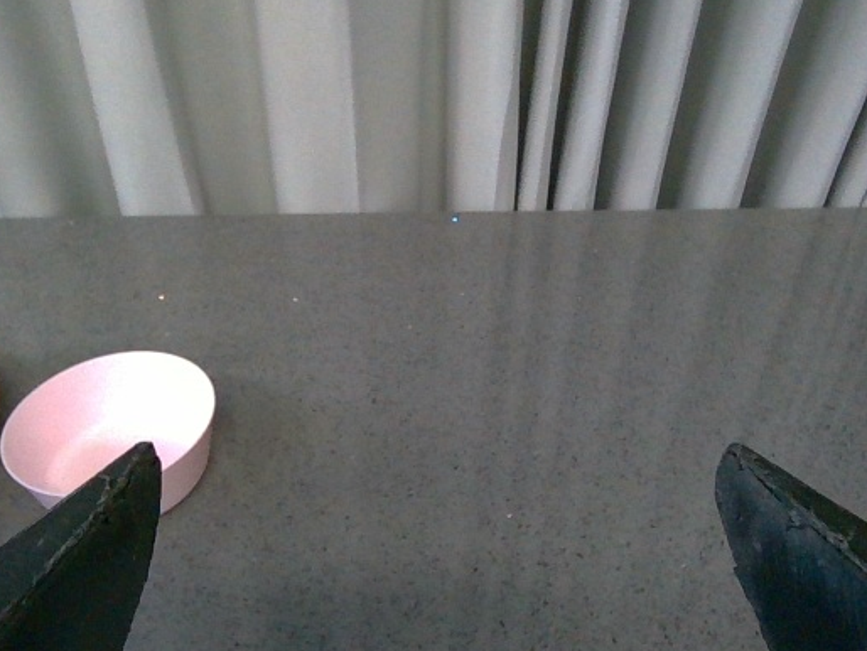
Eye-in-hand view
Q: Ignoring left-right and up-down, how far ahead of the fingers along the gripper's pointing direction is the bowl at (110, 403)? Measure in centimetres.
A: 27.5
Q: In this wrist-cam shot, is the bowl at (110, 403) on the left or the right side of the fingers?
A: left
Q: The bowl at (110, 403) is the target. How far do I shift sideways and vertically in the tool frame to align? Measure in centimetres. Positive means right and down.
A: (-18.9, 20.4)
